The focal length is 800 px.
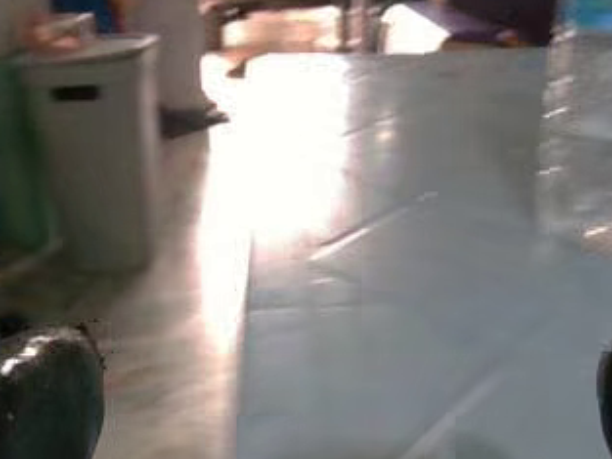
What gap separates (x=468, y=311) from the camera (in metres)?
0.31

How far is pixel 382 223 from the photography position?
0.40m

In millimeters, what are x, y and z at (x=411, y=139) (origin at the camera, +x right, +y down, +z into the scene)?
(70, -59, 540)

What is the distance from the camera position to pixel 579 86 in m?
0.34

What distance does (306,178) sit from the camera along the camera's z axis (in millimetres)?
467

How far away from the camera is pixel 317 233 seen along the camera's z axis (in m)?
0.39

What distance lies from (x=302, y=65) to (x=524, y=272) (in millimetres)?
472

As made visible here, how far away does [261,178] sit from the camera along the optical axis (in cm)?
46.8

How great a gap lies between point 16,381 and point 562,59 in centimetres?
31.2

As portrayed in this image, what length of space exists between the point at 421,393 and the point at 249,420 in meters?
0.06

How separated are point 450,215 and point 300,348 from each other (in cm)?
15.2

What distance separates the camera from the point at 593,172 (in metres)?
0.35

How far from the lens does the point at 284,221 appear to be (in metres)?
0.40

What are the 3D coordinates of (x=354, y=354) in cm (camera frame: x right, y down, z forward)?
(1.7, 4.4, 27.9)

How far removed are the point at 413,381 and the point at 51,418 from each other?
193 millimetres

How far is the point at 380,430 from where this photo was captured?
23.7 cm

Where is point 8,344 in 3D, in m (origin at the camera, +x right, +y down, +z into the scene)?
(-0.034, 0.013, 0.089)
